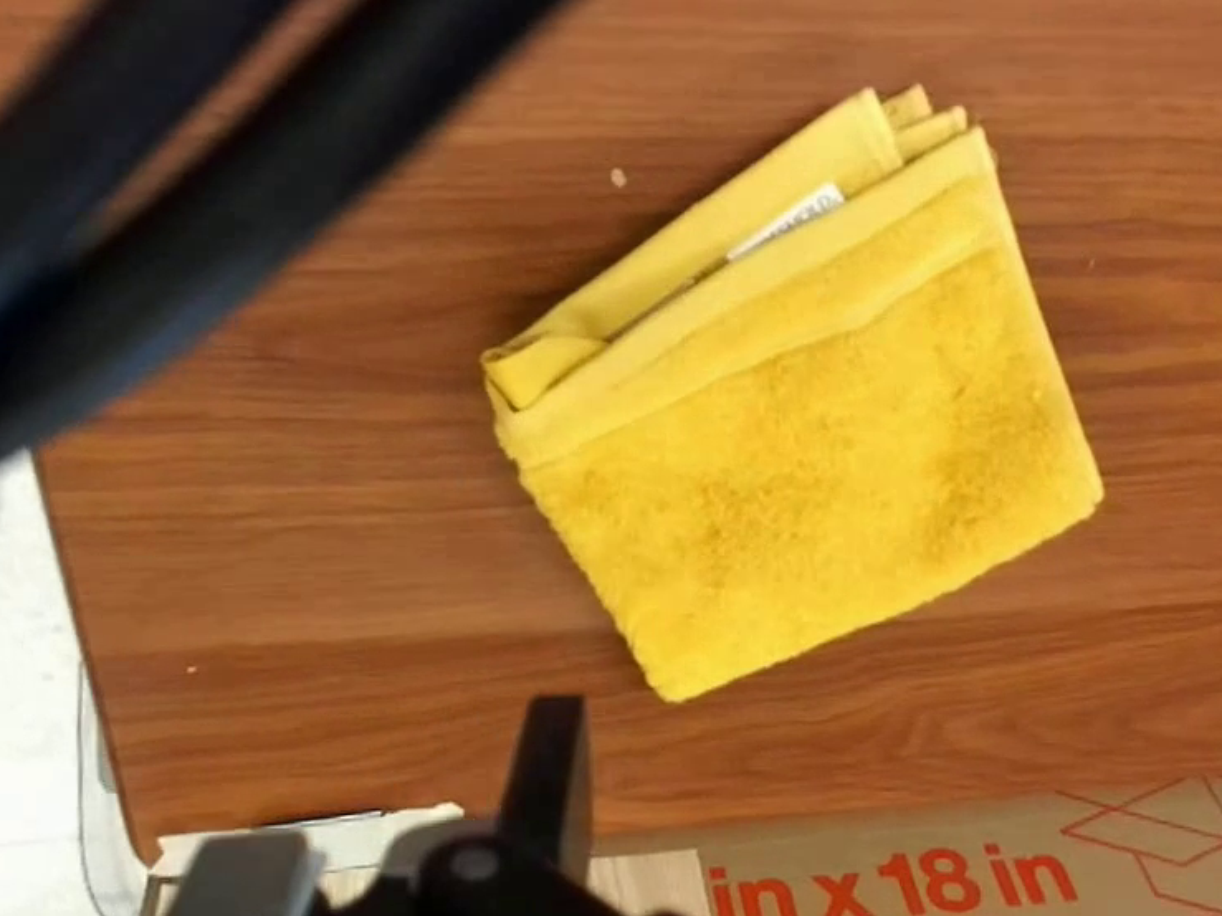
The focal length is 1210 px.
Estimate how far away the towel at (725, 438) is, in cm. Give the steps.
Physical size ≈ 18.8 cm
Edges: (556, 530), (1025, 277)
Apparent size = √((1025 − 556)² + (530 − 277)²) = 533 px
Depth = focal length × physical size / apparent size = 1210 × 18.8 / 533 = 42.7 cm
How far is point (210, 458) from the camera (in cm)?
42.2
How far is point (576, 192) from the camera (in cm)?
40.1
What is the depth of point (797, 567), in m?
0.46
